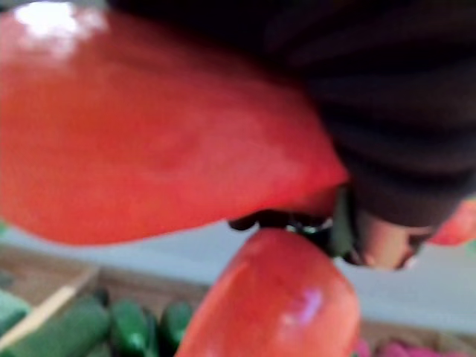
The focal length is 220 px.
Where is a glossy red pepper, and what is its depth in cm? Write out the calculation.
Location: (149, 134)
Edge pixels: (173, 36), (173, 231)
Span in pixels = 231 - 36 = 195 px
Physical span: about 5.9 cm
Distance = focal length * physical span / span in pixels = 220 * 5.9 / 195 = 6.7 cm
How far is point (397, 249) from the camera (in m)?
0.095
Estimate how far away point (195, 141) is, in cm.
6.8
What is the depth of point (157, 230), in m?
0.075
